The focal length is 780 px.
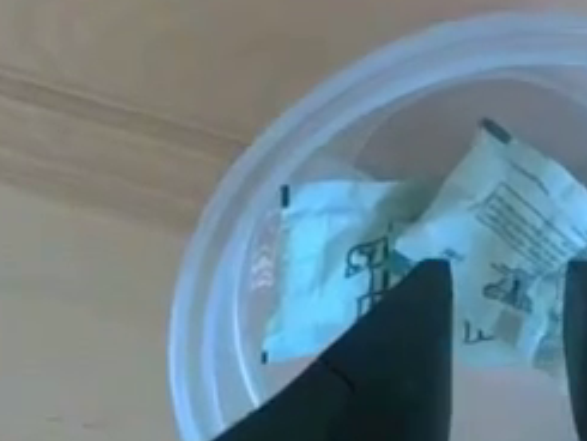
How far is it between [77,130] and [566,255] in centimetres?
9.6

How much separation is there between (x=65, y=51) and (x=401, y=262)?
0.075m

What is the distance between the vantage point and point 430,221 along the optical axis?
4.98 inches

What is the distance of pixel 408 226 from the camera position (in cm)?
12.8

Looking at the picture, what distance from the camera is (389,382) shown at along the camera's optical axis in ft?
0.220

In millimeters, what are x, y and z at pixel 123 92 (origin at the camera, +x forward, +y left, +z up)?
(154, 31, 25)

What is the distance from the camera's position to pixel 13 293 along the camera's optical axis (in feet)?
0.576

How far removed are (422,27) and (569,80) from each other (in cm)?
2.9

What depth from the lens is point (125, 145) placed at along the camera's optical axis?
15.8cm

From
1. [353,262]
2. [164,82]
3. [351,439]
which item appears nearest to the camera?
[351,439]

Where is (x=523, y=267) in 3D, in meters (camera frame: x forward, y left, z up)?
(0.130, -0.040, -0.008)

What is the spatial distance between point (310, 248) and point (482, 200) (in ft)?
0.096

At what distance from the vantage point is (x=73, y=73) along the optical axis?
15.4 cm

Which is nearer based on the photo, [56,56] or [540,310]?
[540,310]

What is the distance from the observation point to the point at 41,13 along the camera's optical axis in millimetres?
150

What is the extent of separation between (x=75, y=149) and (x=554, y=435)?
0.119m

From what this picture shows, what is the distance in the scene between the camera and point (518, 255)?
0.129 metres

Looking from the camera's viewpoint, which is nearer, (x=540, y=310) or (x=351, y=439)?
(x=351, y=439)

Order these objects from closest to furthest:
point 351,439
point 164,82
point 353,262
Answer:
point 351,439
point 353,262
point 164,82

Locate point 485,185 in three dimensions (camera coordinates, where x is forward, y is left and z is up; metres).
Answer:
(0.126, -0.032, 0.006)

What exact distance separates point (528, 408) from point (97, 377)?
94mm

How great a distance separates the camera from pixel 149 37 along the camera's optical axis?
0.489 feet
